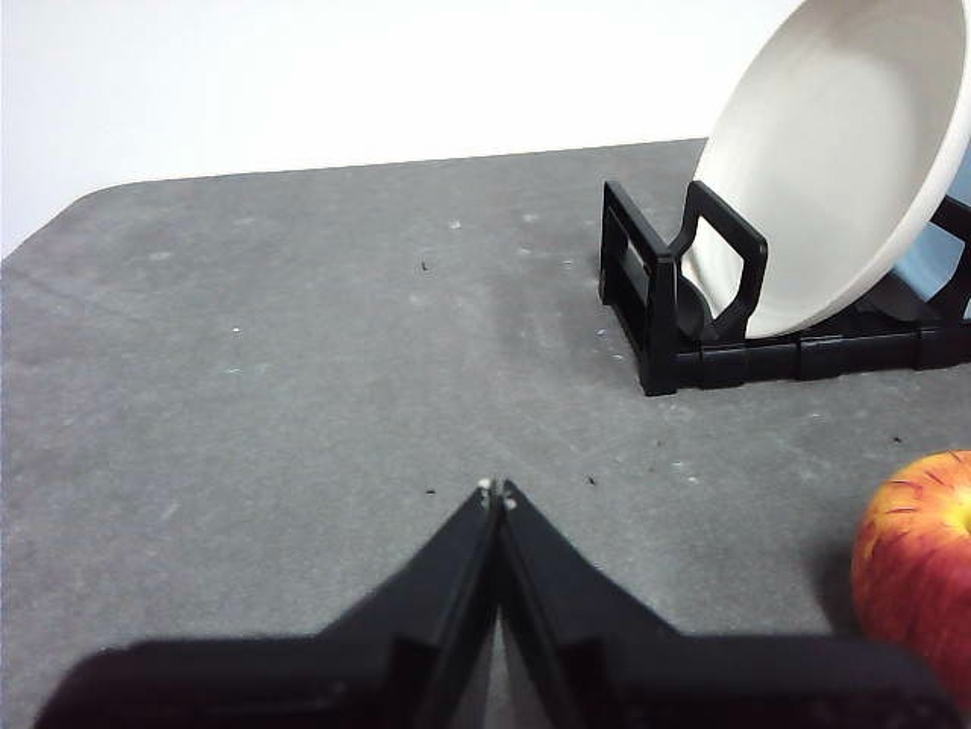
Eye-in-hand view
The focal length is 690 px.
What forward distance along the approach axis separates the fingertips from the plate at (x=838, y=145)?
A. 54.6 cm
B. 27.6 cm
B. 27.6 cm
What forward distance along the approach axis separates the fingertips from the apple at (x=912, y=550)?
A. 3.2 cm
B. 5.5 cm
B. 5.5 cm
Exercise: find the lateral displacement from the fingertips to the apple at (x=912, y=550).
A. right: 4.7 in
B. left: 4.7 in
A. right: 4.7 in
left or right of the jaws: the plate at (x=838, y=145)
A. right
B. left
A. right
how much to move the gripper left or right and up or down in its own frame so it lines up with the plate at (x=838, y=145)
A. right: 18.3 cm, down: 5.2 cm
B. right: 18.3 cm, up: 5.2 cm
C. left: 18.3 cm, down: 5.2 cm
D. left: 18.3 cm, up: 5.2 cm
B. right: 18.3 cm, up: 5.2 cm
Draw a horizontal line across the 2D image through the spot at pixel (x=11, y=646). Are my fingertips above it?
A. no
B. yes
B. yes
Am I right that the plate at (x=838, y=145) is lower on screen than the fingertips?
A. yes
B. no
B. no
